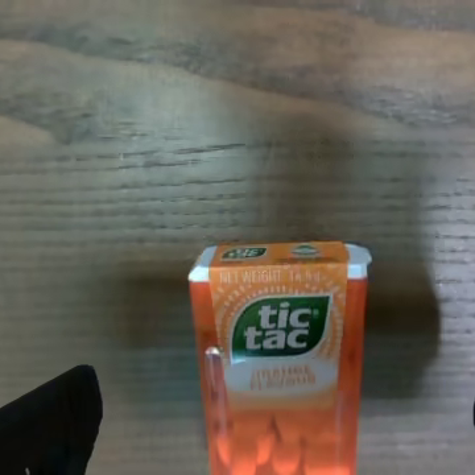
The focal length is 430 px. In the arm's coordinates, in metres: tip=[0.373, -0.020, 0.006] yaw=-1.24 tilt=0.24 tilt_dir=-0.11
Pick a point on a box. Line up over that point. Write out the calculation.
Box: pixel (277, 350)
Where the gripper would land: (279, 395)
Offset right in the picture ≈ 0.000 m
Offset up in the picture ≈ 0.012 m
Picture right, in the arm's axes = (cos(yaw), sin(yaw)) = (cos(-1.24), sin(-1.24)) = (0.325, -0.946)
Picture up, in the arm's axes = (-sin(yaw), cos(yaw)) = (0.946, 0.325)
Move = offset right × picture right + offset up × picture up = 0.000 × (0.325, -0.946) + 0.012 × (0.946, 0.325) = (0.011, 0.004) m
Target = tip + move = (0.373, -0.020) + (0.011, 0.004) = (0.384, -0.016) m
Length of the move = √(0.011² + 0.004²) = 0.012 m
Lined up to begin with (within 0.02 m)? 0.012 < 0.02, so yes
